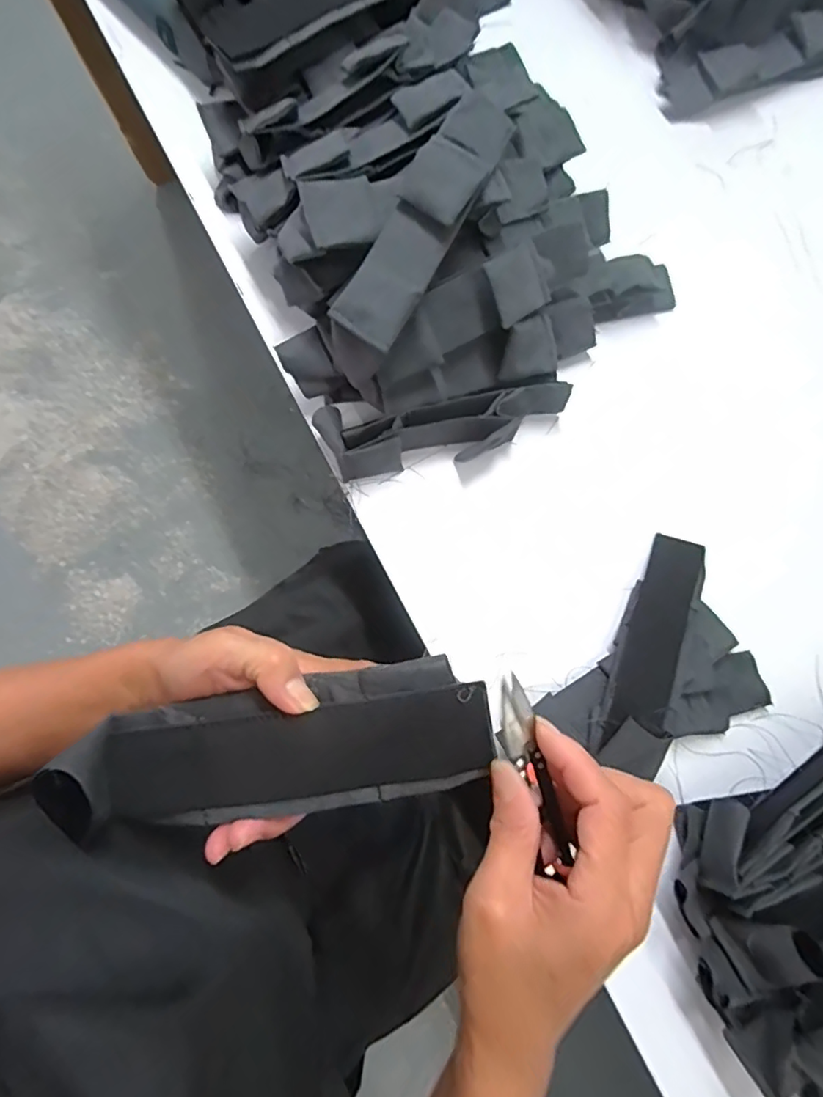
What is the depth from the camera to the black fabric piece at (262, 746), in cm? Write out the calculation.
Edge pixels: (33, 797), (488, 713)
Physical size parallel to the image plane ≈ 20.2 cm
Size in the image = √((488 - 33)² + (797 - 713)²) = 463 px
Focal length ≈ 550 px
Distance from the camera = focal length × physical size / size in the image = 550 × 20.2 / 463 = 24.0 cm
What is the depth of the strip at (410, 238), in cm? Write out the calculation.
Edge pixels: (489, 100), (354, 335)
Physical size parallel to the image plane ≈ 18.4 cm
Size in the image = √((489 - 354)² + (335 - 100)²) = 271 px
Distance from the camera = focal length × physical size / size in the image = 550 × 18.4 / 271 = 37.3 cm
